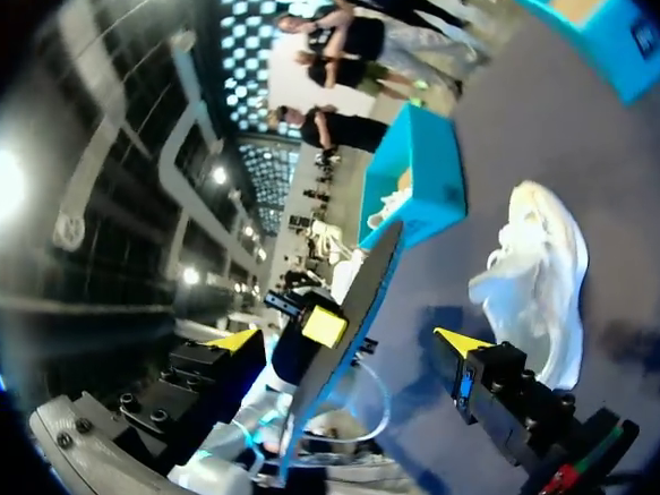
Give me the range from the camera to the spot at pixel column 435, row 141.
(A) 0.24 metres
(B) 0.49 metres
(B)
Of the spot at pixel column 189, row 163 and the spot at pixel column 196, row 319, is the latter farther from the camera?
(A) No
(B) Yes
(B)
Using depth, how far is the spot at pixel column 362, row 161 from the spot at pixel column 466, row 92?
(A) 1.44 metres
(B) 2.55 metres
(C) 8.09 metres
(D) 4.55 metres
(D)
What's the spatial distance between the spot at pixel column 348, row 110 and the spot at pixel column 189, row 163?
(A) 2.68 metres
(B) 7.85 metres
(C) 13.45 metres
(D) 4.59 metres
(D)
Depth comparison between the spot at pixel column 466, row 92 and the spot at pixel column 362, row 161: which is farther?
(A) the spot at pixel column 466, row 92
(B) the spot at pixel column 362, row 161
(B)
